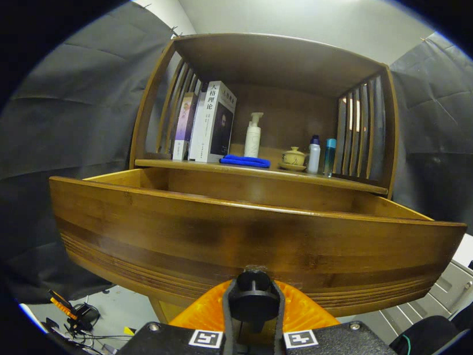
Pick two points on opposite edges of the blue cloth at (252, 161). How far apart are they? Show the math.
True size ≈ 13.9 cm
Opposite edges: (221, 158), (270, 163)
Size in pixels = √((270 − 221)² + (163 − 158)²) = 49 px
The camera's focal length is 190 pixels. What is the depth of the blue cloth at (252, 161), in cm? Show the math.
Distance = focal length × true size / size in pixels = 190 × 13.9 / 49 = 53.9 cm
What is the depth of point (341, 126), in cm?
58.1
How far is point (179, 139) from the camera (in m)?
0.474
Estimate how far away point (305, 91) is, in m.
0.582
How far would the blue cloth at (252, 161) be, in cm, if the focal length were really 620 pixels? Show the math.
Distance = focal length × true size / size in pixels = 620 × 13.9 / 49 = 175.9 cm
